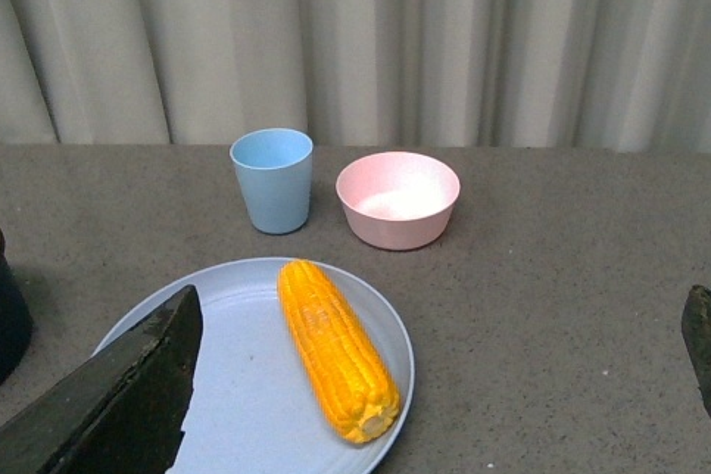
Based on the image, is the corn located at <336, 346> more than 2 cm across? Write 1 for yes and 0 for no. 1
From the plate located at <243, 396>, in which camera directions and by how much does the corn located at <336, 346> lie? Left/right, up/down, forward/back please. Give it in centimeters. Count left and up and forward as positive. -6.7, 4.2, -2.0
